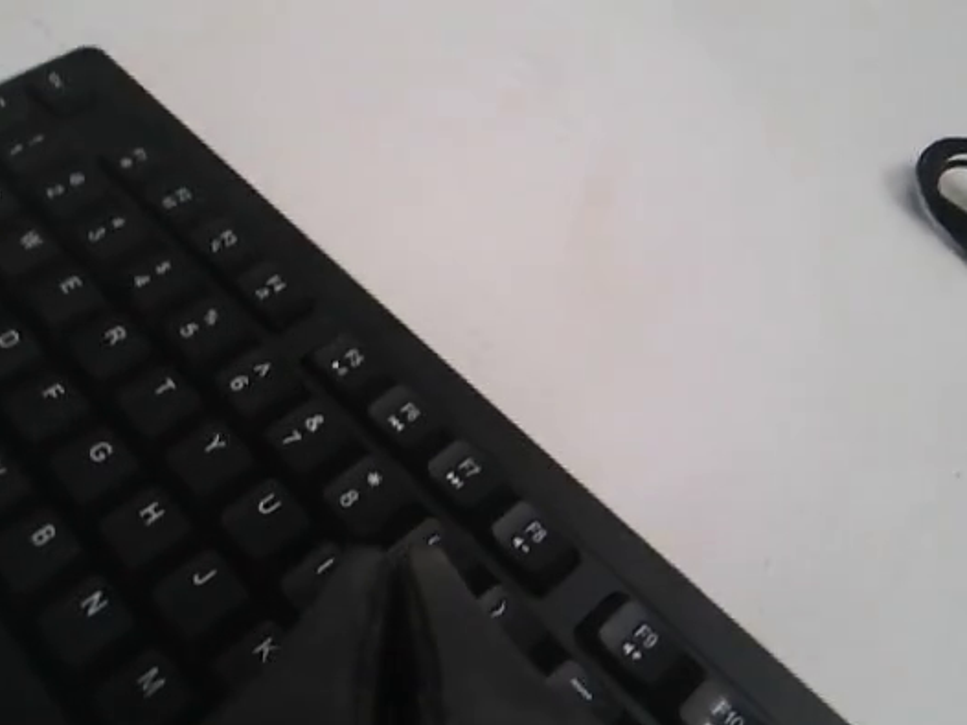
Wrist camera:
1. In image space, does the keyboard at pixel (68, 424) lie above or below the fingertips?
above
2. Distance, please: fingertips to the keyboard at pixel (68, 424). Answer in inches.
approximately 4.1 in
